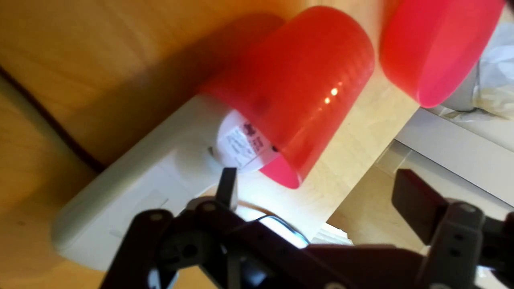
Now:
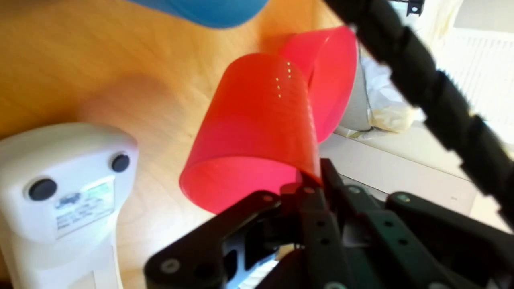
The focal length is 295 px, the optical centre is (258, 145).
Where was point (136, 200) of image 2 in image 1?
hidden
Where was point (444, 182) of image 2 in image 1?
out of view
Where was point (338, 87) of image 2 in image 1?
[467, 42]
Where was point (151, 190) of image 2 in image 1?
hidden
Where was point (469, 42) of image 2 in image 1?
out of view
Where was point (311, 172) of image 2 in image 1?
moved
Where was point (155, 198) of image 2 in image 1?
hidden
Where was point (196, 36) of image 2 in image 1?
out of view
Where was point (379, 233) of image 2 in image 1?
on the gripper
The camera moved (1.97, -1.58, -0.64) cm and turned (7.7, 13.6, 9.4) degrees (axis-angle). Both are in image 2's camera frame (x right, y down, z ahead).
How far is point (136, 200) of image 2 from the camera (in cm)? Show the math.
In image 1: hidden, so can't triangulate
Depth by eye ≈ 20.4 cm
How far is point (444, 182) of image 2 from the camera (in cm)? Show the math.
In image 1: out of view, so can't triangulate
Depth by eye ≈ 234.3 cm
